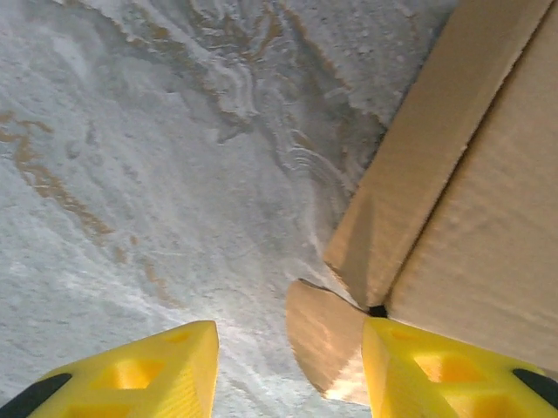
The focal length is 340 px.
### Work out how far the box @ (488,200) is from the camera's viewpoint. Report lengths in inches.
6.0 in

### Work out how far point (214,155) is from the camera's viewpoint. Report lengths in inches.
6.5 in

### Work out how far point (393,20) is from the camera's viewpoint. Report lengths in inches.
6.9 in

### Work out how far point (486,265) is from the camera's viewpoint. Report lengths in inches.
6.3 in

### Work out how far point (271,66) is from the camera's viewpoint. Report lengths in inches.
6.4 in

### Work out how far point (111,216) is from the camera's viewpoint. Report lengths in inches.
6.2 in

